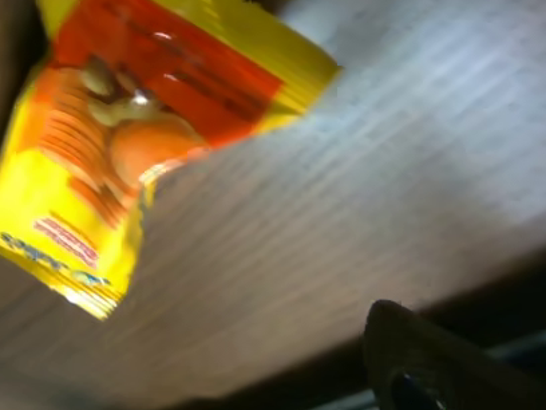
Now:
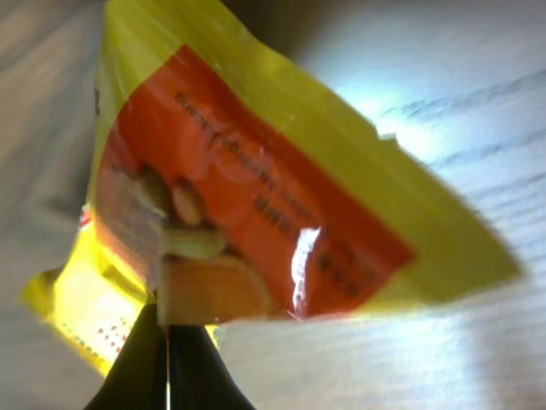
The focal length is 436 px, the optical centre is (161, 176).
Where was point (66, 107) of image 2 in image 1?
out of view
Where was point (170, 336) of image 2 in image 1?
on the gripper
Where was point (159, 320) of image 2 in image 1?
on the gripper
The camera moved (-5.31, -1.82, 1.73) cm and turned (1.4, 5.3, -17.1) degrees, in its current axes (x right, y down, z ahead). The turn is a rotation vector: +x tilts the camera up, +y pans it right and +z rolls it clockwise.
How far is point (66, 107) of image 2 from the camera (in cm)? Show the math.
In image 1: out of view, so can't triangulate
Estimated depth ≈ 12.5 cm
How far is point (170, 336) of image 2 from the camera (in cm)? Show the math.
In image 1: it moves with the camera, so can't triangulate
Estimated depth ≈ 7.6 cm
